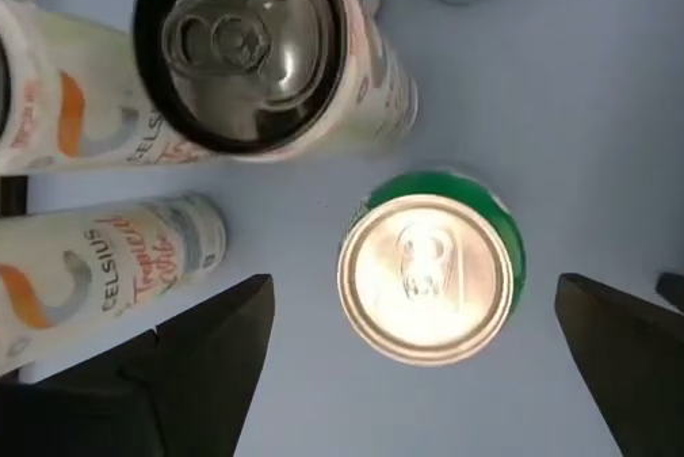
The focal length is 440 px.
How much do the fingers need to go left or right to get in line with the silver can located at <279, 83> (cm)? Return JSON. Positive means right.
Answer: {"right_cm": -3.1}
